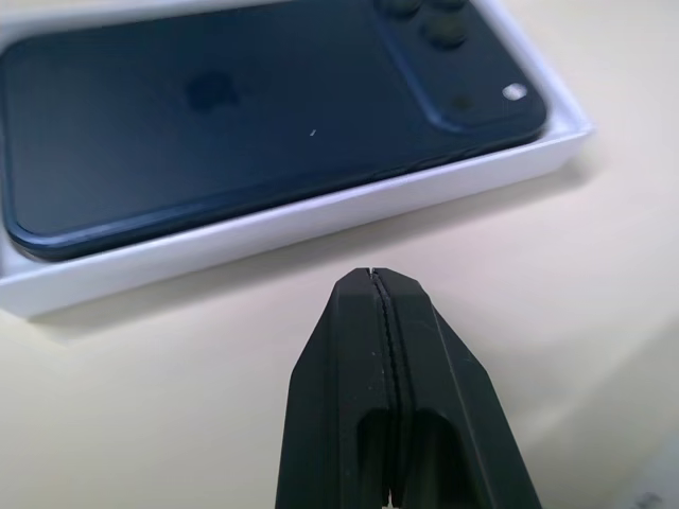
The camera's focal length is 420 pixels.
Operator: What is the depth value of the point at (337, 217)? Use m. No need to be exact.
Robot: Roughly 0.12 m from the viewpoint.
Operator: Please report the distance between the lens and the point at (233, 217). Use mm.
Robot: About 107 mm from the camera.
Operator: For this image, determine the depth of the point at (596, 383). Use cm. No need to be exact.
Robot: I'd say 11 cm.
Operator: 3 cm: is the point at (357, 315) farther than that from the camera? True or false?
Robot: true
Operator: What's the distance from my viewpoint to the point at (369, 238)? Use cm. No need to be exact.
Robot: About 12 cm.
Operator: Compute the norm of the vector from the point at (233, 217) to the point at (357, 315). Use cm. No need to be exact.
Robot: About 5 cm, straight-line.
